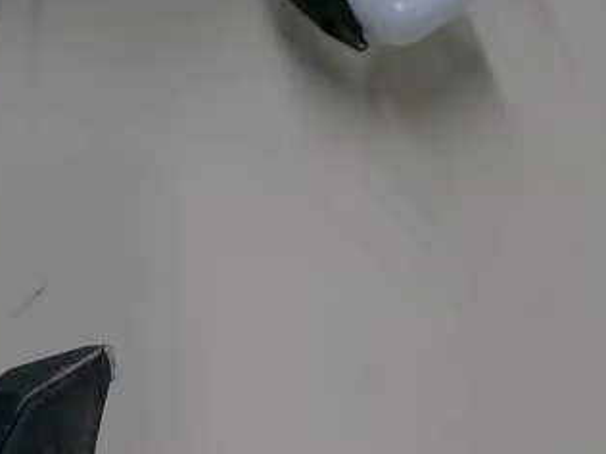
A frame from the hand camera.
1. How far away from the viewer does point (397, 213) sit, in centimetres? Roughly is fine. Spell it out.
Twenty-nine centimetres.
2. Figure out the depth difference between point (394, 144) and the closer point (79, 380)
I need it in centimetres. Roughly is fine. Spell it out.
Twenty-two centimetres.
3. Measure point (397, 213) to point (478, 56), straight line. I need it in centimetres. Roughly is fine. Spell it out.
Nine centimetres.
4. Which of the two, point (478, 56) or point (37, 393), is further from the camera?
Point (478, 56).
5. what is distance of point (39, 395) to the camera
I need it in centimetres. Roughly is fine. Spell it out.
Eight centimetres.
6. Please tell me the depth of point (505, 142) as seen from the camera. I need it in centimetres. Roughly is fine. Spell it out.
Thirty-one centimetres.
